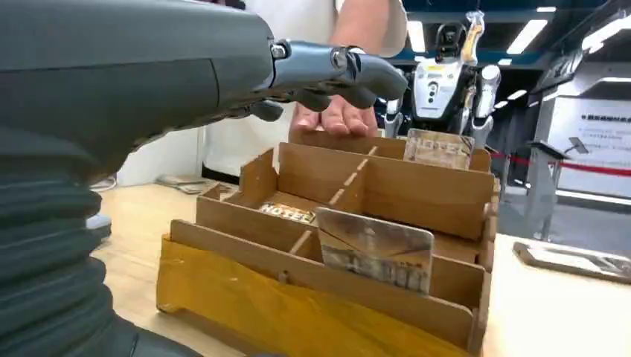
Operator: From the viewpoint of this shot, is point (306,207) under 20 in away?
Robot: yes
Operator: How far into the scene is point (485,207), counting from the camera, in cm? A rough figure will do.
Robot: Its depth is about 23 cm.
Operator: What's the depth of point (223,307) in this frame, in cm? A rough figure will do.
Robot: 19 cm or so.
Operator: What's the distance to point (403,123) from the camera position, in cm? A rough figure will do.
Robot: Somewhere near 215 cm.
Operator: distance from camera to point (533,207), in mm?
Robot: Its depth is about 2838 mm.
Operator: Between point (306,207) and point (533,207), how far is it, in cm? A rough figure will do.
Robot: About 320 cm apart.
